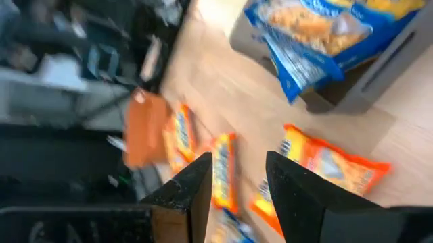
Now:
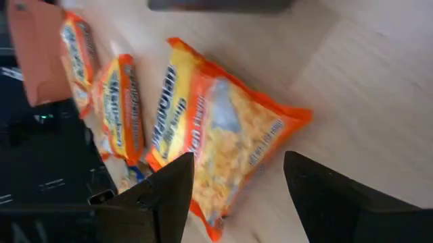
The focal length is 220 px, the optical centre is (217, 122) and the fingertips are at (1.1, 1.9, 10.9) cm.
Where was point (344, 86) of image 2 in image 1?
[408, 154]
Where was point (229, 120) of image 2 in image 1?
[333, 171]
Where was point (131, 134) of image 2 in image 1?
[233, 189]
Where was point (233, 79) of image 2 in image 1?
[332, 148]
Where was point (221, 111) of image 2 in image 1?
[328, 166]
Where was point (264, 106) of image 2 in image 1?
[357, 163]
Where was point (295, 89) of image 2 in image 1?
[374, 155]
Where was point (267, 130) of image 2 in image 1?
[363, 177]
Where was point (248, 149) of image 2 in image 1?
[351, 188]
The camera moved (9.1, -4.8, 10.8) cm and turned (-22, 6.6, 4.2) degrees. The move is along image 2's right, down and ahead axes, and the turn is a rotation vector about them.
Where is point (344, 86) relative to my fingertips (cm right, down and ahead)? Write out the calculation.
In image 1: (408, 154)
Lens distortion: small
Without the rotation = (408, 154) rotated by (22, -6.6, -4.2) degrees = (371, 57)
Disparity in y = 57 - 86 = -29 px
Pixels from centre = 57 - 122 = -65 px
Depth = (focal length * move down - pixels from centre * move ahead) / disparity = (220 * (-4.8) - (-65) * 10.8) / (-29) = (-1056 - (-702)) / (-29) = -354 / (-29) = 12.2 cm
Right of the camera = (x - centre x) * depth / focal length = (344 - 217) * 12.2 / 220 = 7.0 cm
Down from the camera = (y - centre y) * depth / focal length = (86 - 122) * 12.2 / 220 = -2.0 cm
From the fingertips = (right, down, depth) - fingertips = (7.0, -2.0, 12.2) - (1.1, 1.9, 10.9) = (5.9, -3.9, 1.3) cm
Between the fingers? no
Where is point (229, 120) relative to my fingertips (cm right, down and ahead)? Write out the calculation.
In image 1: (333, 171)
Lens distortion: small
Without the rotation = (333, 171) rotated by (22, -6.6, -4.2) degrees = (302, 78)
Disparity in x = 302 - 229 = 73 px
Pixels from centre = 302 - 217 = 85 px
Depth = (focal length * move right - pixels from centre * move ahead) / disparity = (220 * 9.1 - 85 * 10.8) / 73 = (2002 - 918) / 73 = 1084 / 73 = 14.8 cm
Right of the camera = (x - centre x) * depth / focal length = (229 - 217) * 14.8 / 220 = 0.8 cm
Down from the camera = (y - centre y) * depth / focal length = (120 - 122) * 14.8 / 220 = -0.1 cm
From the fingertips = (right, down, depth) - fingertips = (0.8, -0.1, 14.8) - (1.1, 1.9, 10.9) = (-0.3, -2.0, 3.9) cm
Between the fingers? no
